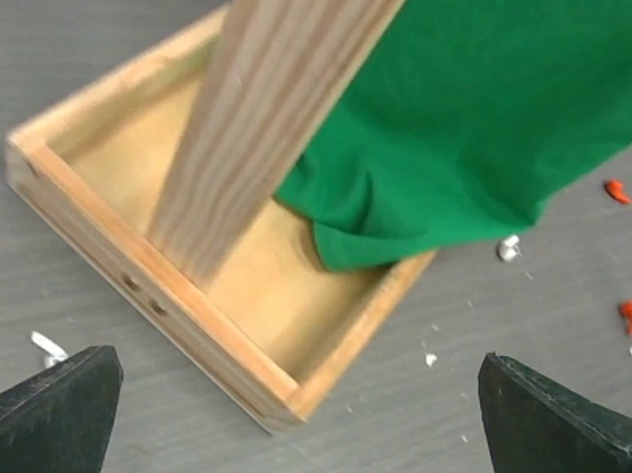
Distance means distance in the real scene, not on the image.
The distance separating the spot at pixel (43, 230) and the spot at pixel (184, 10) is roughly 23 centimeters.
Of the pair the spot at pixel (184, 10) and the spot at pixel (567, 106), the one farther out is the spot at pixel (184, 10).
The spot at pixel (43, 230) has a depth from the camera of 39 centimeters.
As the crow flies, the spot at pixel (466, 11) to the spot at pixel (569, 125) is 9 centimeters.
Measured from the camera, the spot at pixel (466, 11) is 40 centimeters away.
